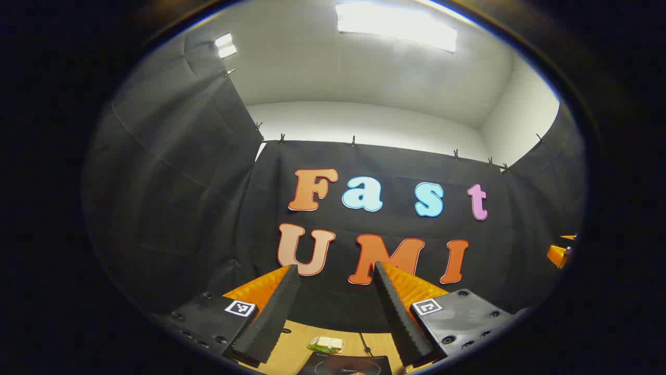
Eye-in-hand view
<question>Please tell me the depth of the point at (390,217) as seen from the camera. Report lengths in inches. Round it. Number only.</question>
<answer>31</answer>
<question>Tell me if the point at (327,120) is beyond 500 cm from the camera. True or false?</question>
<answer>False.</answer>
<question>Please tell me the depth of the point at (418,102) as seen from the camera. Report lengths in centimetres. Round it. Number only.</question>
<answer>200</answer>
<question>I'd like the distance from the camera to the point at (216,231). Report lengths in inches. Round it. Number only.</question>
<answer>26</answer>
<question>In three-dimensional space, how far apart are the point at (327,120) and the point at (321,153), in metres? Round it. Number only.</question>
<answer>1.33</answer>
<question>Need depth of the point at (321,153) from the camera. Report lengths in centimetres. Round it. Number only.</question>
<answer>106</answer>
